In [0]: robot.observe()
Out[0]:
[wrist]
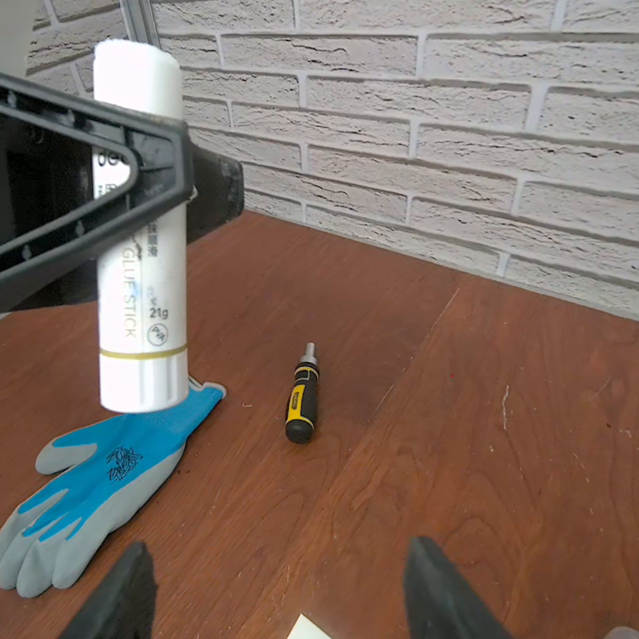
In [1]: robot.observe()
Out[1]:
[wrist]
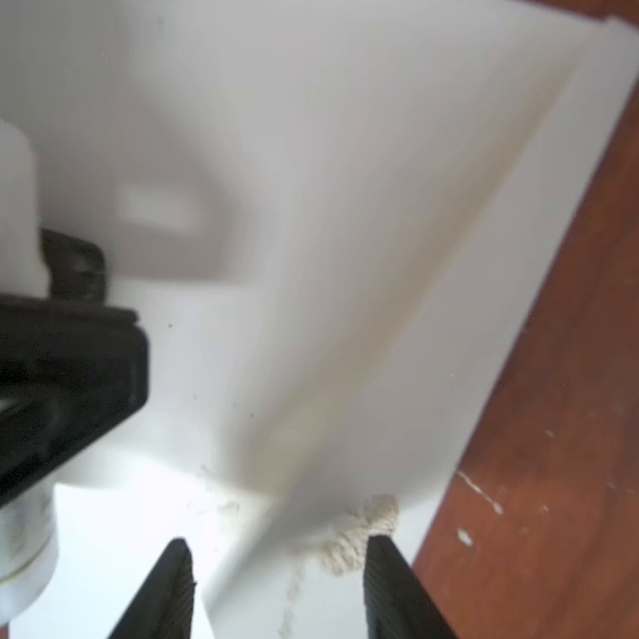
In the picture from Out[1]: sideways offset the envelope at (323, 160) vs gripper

1.0 cm right

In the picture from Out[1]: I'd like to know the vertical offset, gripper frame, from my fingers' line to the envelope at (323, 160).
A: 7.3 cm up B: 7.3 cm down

A

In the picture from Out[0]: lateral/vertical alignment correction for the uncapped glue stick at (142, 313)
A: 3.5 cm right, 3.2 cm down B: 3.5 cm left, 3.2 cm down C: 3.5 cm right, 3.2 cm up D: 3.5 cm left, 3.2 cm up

D

